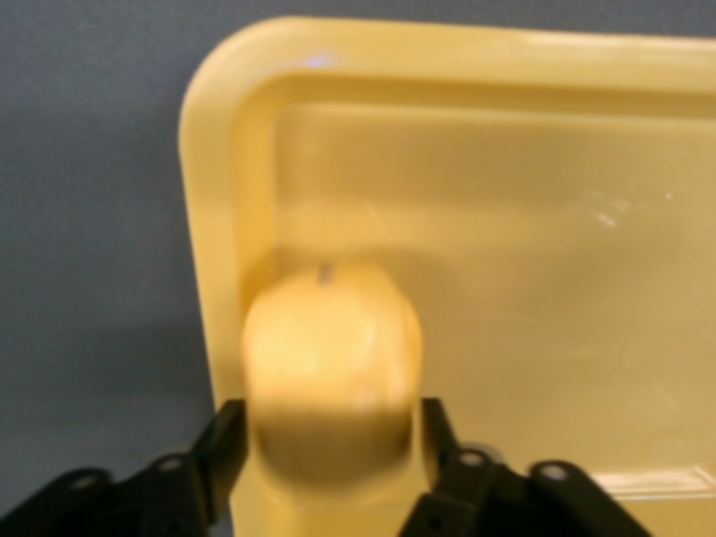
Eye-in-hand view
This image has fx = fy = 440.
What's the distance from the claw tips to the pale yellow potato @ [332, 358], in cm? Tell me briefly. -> Roughly 5.4 cm.
